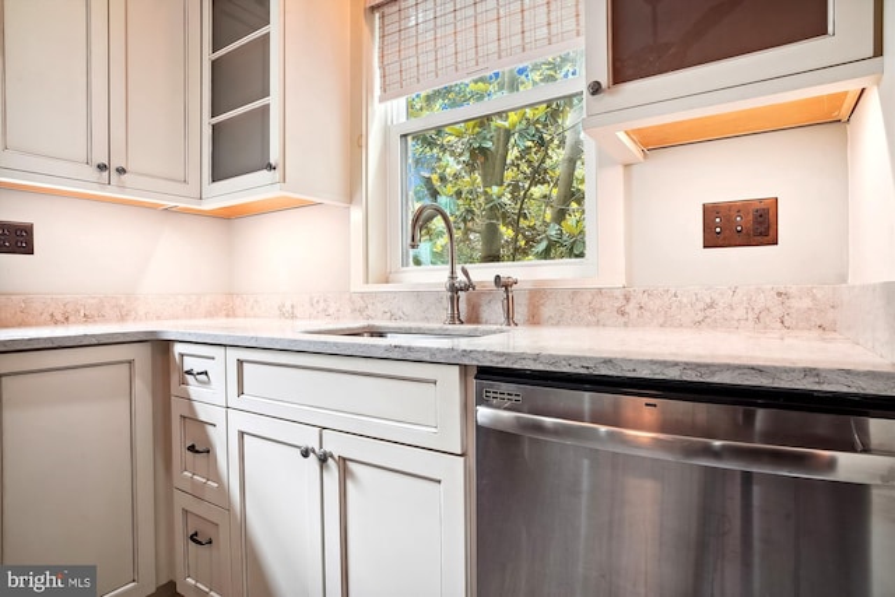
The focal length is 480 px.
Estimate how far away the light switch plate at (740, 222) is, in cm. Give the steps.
Endpoints: (702, 224), (778, 221)
Real span ≈ 19.1 cm
Apparent span = sqrt((778 - 702)^2 + (224 - 221)^2) = 76 px
Depth = focal length * real span / apparent span = 480 * 19.1 / 76 = 120.6 cm
